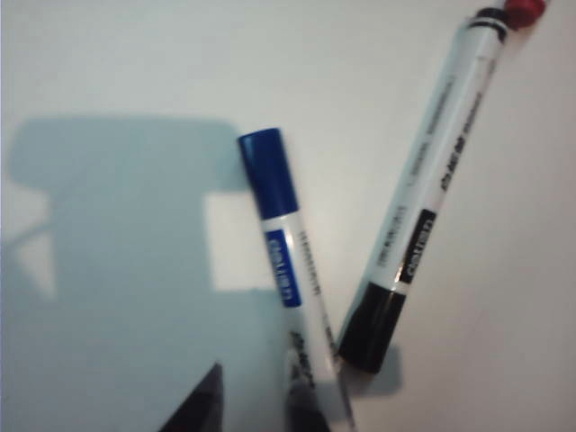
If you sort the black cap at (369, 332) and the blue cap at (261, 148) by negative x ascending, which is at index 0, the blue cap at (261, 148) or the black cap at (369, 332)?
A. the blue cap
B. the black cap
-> B.
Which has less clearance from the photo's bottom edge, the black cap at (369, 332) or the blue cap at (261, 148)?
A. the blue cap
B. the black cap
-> B.
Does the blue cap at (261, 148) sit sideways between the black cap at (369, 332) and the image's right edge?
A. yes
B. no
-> B.
